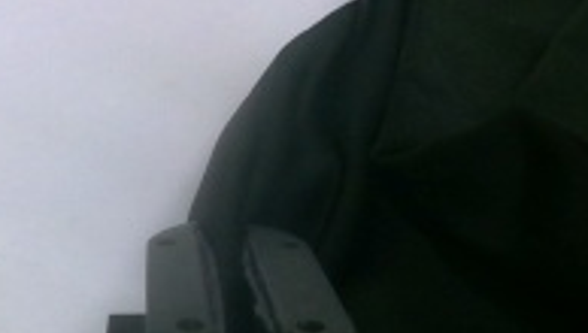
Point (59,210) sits 12.8 centimetres from the camera.
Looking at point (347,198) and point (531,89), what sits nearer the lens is point (347,198).
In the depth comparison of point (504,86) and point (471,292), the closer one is point (471,292).
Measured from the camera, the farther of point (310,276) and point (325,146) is point (325,146).
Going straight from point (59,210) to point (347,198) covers 5.9 centimetres.
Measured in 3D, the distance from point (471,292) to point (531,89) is 6.5 centimetres.
